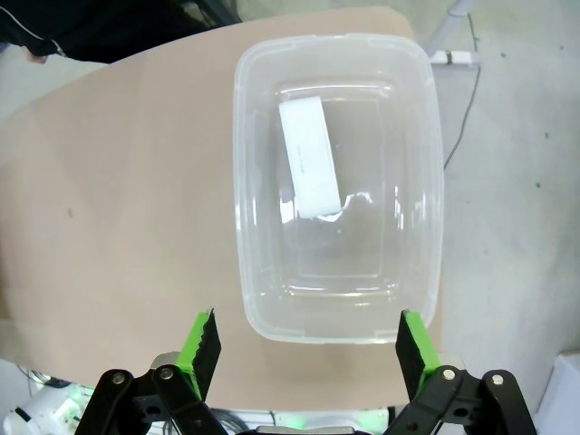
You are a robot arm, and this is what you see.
please estimate depth for the spot at pixel (546,252)
Options: 63.7cm | 116.0cm | 211.1cm | 35.0cm
116.0cm
please estimate depth for the spot at pixel (460,152)
Options: 196.3cm | 550.2cm | 117.3cm | 328.7cm
117.3cm
what is distance of the spot at pixel (69,375) to the camera
Options: 420.4cm | 54.6cm | 107.8cm | 212.9cm
54.6cm
How far is the spot at pixel (69,375) from the spot at pixel (210,293)?
Options: 22.5cm | 43.9cm
43.9cm
What is the depth value of the spot at pixel (210,176)?
Options: 44.4cm | 74.2cm | 124.0cm | 207.1cm
44.4cm
Could you estimate how far the spot at pixel (210,293) is from the camera?
Options: 83.2cm | 26.1cm | 46.6cm
46.6cm
